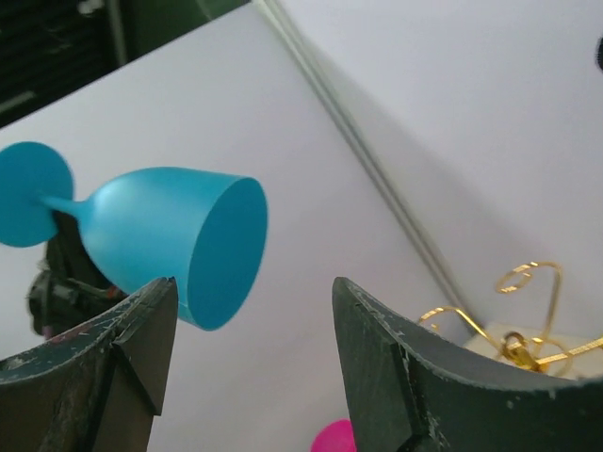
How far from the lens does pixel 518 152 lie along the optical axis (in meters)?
0.667

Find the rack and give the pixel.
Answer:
(515,349)

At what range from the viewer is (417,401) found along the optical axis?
0.072 m

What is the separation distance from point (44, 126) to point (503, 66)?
2.638 feet

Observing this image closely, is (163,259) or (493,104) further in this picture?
(493,104)

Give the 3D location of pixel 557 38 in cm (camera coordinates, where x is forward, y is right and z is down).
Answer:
(53.2, 31.5, -23.3)

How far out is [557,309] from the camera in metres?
0.786

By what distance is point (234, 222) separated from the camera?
0.202m

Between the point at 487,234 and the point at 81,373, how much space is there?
33.66 inches

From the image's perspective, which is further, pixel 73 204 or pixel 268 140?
pixel 268 140

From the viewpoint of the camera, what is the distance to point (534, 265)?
770mm

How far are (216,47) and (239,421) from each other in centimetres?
80.2

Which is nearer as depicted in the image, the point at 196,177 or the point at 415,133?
the point at 196,177

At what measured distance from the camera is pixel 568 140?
0.595 metres

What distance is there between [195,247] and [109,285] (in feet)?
0.677

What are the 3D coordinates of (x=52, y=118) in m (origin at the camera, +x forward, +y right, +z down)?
(0.759, -0.492, -0.214)

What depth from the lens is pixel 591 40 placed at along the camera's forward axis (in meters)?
0.508

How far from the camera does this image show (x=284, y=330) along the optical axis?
0.877m
